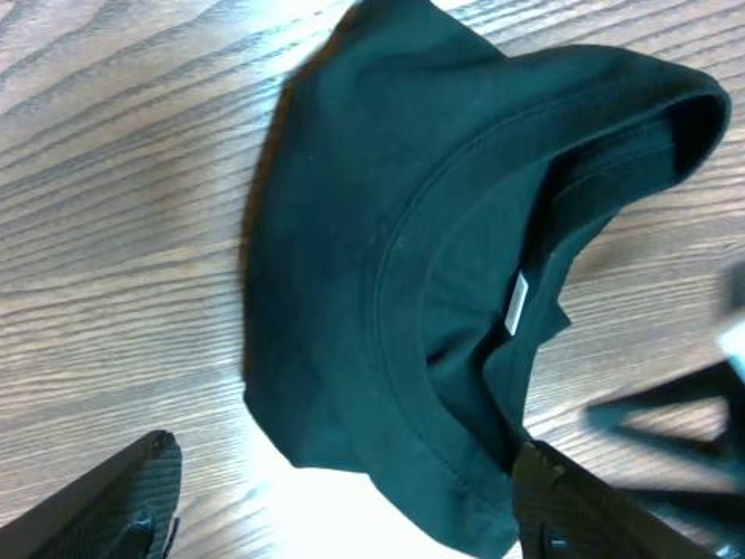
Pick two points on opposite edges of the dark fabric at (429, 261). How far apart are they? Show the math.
Physical span: about 25.1 cm
Edge pixels: (325, 467), (536, 53)
Span in pixels = sqrt((536 - 325)^2 + (467 - 53)^2) = 465 px
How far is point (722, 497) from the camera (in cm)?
18.1
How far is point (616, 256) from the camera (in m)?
0.306
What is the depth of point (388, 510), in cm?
35.7
